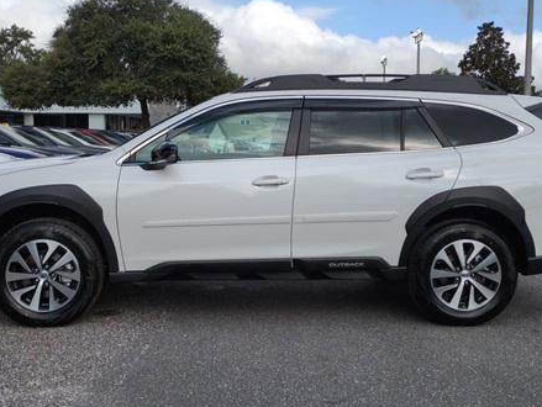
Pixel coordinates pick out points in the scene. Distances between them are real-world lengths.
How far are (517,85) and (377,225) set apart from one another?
37.9 meters

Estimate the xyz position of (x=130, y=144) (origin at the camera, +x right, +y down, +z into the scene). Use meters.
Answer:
(-1.09, -0.45, 4.87)

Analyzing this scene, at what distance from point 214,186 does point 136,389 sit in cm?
161

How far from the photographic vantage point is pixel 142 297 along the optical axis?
5.71 metres

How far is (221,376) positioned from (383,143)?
2.20m

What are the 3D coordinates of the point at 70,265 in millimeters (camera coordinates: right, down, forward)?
(-1499, 467, 4698)

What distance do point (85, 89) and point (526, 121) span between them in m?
31.5

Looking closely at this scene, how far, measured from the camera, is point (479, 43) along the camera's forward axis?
4116 centimetres

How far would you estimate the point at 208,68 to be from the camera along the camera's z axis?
109 feet

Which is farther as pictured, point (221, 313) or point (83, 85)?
point (83, 85)

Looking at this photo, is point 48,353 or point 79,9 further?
point 79,9

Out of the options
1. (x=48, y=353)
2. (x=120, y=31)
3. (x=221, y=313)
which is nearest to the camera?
(x=48, y=353)

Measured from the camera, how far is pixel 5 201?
4.66m

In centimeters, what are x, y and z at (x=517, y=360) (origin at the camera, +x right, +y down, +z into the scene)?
(165, 105, 424)

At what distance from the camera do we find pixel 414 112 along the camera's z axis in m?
5.01

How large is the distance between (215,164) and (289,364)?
1.59 metres

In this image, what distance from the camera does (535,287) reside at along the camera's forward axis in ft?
20.5

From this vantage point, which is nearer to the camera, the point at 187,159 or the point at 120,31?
the point at 187,159

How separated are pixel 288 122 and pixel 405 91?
3.27 ft

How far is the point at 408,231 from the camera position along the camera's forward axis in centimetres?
479

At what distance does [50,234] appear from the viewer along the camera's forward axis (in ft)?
15.3

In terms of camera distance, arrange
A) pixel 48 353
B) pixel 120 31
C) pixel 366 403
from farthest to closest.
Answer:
1. pixel 120 31
2. pixel 48 353
3. pixel 366 403

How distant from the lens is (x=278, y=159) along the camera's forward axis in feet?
15.7
